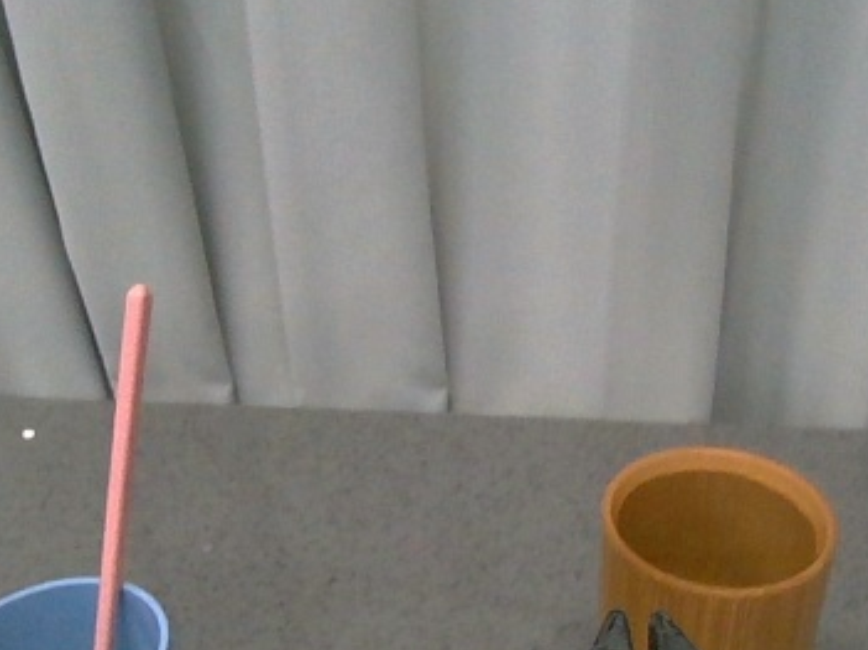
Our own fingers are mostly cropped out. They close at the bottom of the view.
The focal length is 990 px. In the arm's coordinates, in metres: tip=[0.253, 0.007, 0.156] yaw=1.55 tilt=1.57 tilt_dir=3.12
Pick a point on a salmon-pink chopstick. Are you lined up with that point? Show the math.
Salmon-pink chopstick: at (117, 505)
Where the gripper would land if lowered straight down: below the picture
Gap right in the picture ≈ -0.134 m
Gap up in the picture ≈ 0.163 m
Picture right, in the arm's axes = (cos(yaw), sin(yaw)) = (cos(1.55), sin(1.55)) = (0.021, 1.000)
Picture up, in the arm's axes = (-sin(yaw), cos(yaw)) = (-1.000, 0.021)
Move = gap right × picture right + gap up × picture up = -0.134 × (0.021, 1.000) + 0.163 × (-1.000, 0.021) = (-0.166, -0.131) m
Target = tip + move = (0.253, 0.007) + (-0.166, -0.131) = (0.087, -0.124) m
Length of the move = √((-0.166)² + (-0.131)²) = 0.211 m
Lined up (within 0.02 m)? 0.211 ≥ 0.02, so no
